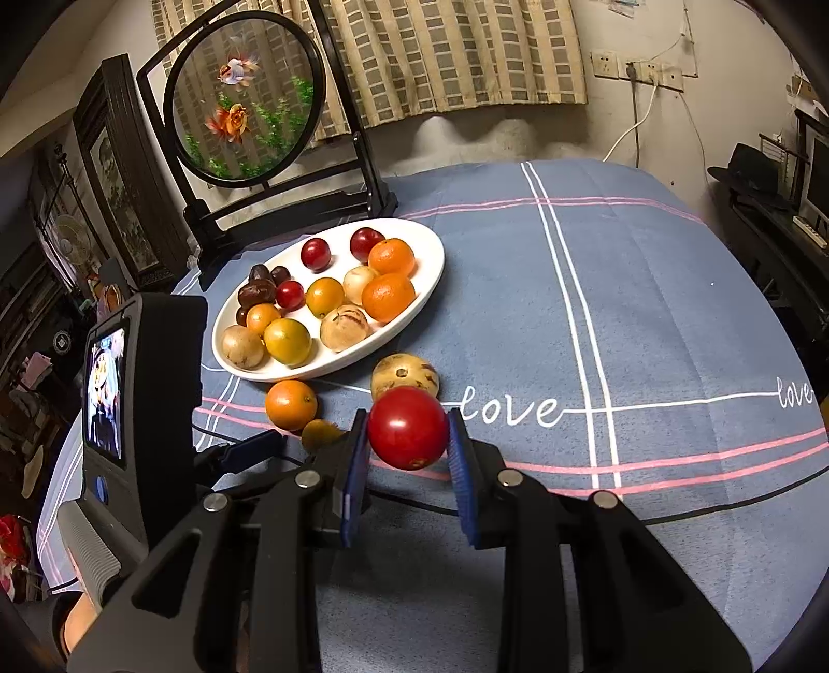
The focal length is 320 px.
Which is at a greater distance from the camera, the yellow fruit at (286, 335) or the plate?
The plate.

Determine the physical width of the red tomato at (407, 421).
2.8 centimeters.

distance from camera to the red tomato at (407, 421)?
10.3 centimeters.

